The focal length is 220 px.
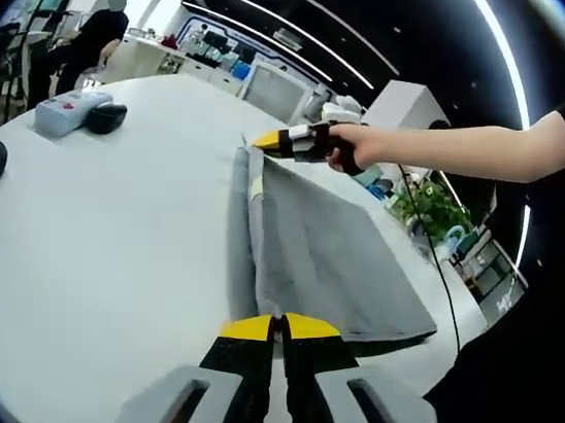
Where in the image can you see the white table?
(91, 244)

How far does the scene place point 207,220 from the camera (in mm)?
193

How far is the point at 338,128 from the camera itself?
32.1cm

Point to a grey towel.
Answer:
(328, 259)

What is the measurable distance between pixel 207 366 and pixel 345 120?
364 mm

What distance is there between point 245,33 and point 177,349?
6.990 metres

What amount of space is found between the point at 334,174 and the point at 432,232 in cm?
50.3

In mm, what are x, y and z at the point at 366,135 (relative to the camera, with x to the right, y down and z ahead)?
(121, -111, 287)

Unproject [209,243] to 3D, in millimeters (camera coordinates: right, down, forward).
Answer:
(-60, 26, 173)

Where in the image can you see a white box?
[68, 113]

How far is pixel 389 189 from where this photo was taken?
3.457 ft

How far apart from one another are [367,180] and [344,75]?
5474mm

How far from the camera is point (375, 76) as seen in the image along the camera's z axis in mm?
4005

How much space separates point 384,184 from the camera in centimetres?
105.1

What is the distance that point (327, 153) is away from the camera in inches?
13.83

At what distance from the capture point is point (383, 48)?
2.790m

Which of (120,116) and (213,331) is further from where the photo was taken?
(120,116)

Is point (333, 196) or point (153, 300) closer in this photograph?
point (153, 300)

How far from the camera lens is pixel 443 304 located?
1.449 feet

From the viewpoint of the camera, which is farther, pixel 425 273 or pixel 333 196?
pixel 425 273
